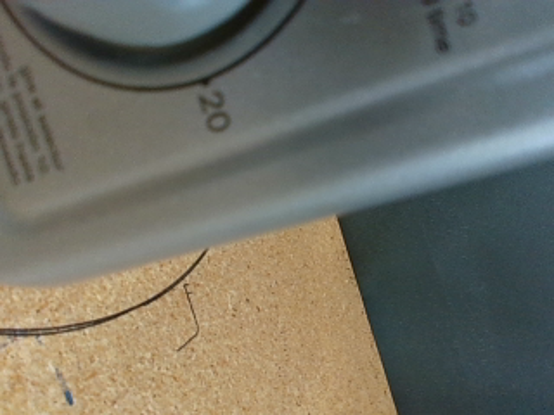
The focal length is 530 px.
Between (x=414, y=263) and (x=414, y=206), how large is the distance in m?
0.047

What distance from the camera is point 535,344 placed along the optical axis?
0.404 metres

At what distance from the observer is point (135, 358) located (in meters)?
0.197

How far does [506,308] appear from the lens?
0.407 meters

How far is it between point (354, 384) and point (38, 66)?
36.2cm

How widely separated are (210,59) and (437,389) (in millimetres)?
445

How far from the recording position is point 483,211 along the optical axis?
399 millimetres

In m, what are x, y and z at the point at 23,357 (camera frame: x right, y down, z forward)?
(-0.077, 0.045, 0.157)

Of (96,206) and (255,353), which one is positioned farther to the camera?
(255,353)

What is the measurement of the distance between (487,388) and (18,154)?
439mm

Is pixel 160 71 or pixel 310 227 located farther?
pixel 310 227

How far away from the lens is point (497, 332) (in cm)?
41.4

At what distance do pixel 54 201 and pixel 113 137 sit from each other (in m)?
0.012

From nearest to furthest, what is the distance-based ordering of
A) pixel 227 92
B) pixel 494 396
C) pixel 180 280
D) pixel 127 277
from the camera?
1. pixel 227 92
2. pixel 127 277
3. pixel 180 280
4. pixel 494 396

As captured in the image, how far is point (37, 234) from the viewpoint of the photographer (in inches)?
2.59

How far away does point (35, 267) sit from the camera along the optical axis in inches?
2.66

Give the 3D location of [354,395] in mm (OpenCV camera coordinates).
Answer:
(49, 135, 378)

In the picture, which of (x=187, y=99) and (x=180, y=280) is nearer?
(x=187, y=99)

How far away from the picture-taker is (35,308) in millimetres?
164

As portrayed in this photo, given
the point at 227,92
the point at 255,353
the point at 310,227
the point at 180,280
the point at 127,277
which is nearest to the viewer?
the point at 227,92

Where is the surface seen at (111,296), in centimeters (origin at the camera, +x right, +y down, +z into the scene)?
(-6.3, 3.3, 19.4)

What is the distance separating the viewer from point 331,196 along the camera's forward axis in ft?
0.178
